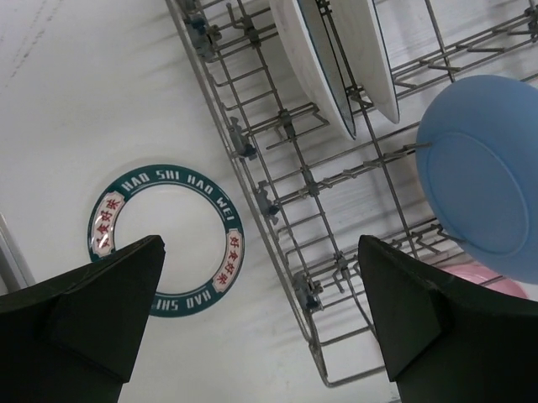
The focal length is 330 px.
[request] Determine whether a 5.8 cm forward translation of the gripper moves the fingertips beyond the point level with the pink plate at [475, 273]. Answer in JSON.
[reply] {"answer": false}
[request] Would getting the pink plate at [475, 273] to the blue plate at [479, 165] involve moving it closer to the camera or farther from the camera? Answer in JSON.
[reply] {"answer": "closer"}
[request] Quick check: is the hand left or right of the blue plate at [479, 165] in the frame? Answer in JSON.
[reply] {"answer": "left"}
